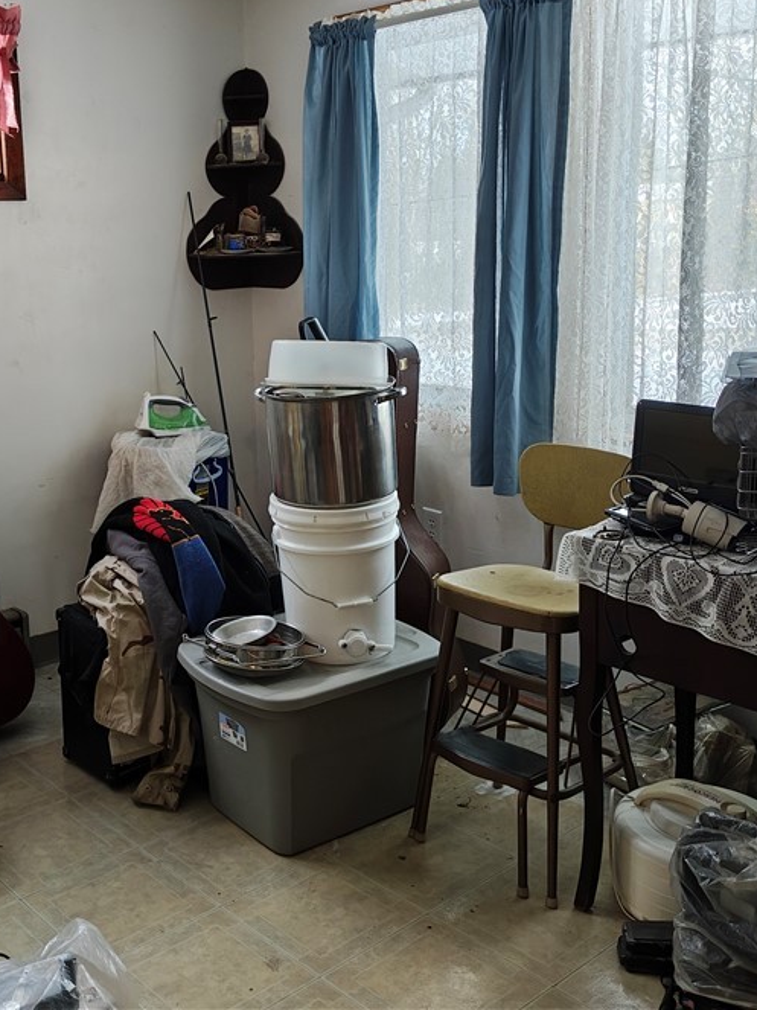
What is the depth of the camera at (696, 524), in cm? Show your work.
Edges: (646, 500), (740, 537)
True size ≈ 19.1 cm
Size in pixels = √((740 − 646)² + (537 − 500)²) = 101 px
Focal length ≈ 1130 px
Distance from the camera = focal length × true size ÷ size in pixels = 1130 × 19.1 ÷ 101 = 213.7 cm
